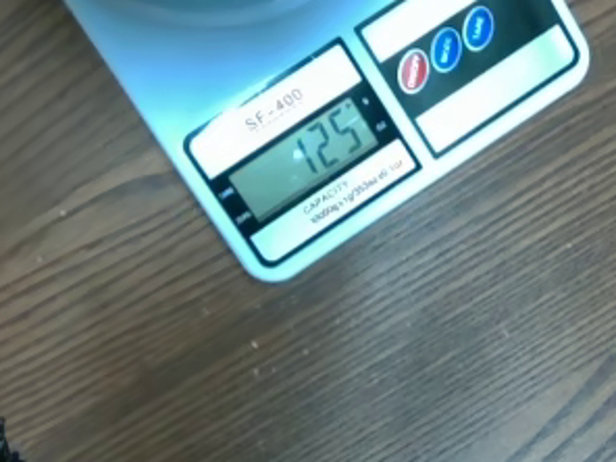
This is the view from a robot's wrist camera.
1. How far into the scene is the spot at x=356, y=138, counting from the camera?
24.7 centimetres
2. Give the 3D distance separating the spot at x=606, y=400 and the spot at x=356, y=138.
14.6 centimetres
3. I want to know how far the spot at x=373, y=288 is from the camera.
26.5 centimetres
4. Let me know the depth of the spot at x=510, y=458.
26.7 centimetres
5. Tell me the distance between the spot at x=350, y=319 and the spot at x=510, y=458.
8.5 centimetres
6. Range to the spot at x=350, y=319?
26.5 centimetres
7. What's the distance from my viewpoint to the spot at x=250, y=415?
26.5 centimetres
